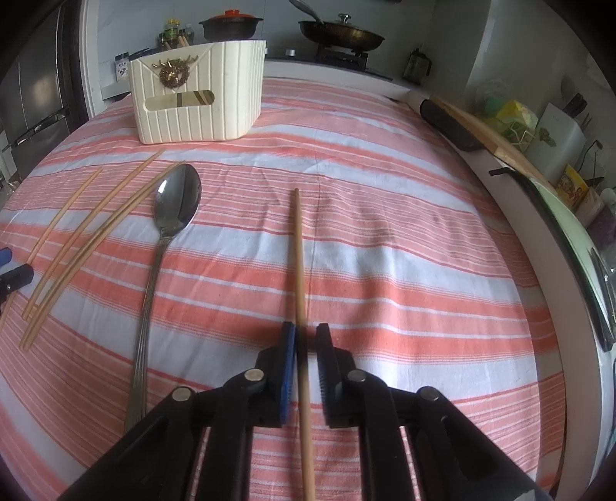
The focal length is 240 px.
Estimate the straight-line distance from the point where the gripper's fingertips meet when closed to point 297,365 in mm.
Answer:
21

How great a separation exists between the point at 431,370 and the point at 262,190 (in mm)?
184

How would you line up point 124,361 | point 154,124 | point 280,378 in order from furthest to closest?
point 154,124
point 124,361
point 280,378

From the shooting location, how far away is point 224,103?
0.200m

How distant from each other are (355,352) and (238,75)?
0.270m

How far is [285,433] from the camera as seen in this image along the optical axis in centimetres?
9.4

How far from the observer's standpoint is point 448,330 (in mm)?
136

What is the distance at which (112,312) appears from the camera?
11.2cm

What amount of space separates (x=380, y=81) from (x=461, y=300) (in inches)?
25.12

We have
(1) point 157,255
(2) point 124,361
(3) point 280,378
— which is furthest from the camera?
(1) point 157,255

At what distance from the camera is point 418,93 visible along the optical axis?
45.3 centimetres

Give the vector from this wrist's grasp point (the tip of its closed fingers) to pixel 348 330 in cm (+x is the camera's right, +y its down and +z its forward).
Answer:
(2.4, 0.0, 0.0)

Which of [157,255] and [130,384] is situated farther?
[157,255]

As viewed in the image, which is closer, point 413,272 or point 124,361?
point 124,361

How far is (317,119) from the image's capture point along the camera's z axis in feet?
0.973

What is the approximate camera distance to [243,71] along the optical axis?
181mm

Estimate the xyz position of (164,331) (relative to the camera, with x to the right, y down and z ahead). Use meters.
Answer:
(-0.078, 0.037, 0.114)

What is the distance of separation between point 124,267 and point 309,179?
0.559 ft

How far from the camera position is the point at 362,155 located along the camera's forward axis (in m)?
0.250

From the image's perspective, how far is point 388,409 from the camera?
0.190 feet

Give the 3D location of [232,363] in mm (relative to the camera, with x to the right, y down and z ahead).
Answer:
(-37, 50, 112)

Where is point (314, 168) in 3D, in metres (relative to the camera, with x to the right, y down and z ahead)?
(0.010, -0.097, 0.219)

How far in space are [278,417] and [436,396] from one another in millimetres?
52

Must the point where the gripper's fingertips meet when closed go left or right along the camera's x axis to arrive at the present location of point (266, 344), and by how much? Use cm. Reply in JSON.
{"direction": "left", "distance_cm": 2.1}

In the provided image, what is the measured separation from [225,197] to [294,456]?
185mm

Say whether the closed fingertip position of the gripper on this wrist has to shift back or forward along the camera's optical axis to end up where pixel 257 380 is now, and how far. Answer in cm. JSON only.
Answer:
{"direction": "back", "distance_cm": 5.8}
